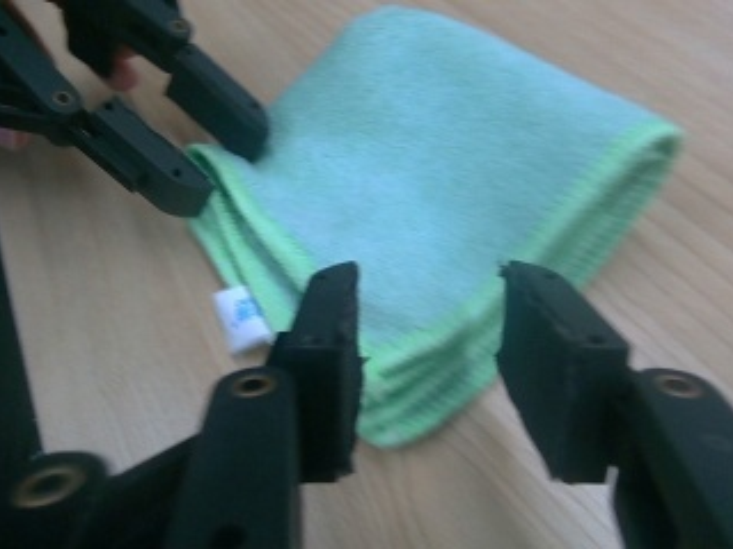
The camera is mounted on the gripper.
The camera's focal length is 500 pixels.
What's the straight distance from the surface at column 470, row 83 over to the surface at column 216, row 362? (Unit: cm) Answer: about 12.3 cm
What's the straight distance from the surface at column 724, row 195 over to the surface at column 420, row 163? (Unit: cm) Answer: about 9.9 cm
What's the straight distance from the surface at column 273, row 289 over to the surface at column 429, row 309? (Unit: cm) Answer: about 5.4 cm
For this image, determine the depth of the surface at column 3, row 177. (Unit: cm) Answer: about 24.2 cm
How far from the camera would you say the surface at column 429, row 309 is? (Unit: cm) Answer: about 14.1 cm
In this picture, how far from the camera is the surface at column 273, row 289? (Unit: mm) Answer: about 165 mm
